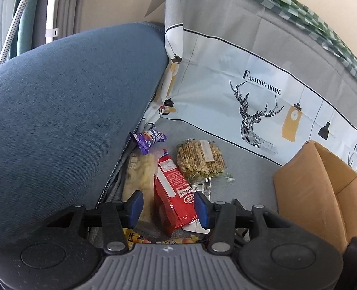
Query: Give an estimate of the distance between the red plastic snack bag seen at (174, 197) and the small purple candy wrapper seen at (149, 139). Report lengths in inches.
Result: 3.8 in.
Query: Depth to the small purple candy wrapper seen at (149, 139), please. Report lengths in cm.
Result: 27.2 cm.
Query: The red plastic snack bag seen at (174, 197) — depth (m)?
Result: 0.250 m.
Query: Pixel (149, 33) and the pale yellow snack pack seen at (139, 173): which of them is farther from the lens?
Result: Pixel (149, 33).
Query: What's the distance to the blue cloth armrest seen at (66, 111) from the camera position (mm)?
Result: 116 mm.
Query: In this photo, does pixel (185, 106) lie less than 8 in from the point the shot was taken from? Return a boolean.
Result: False
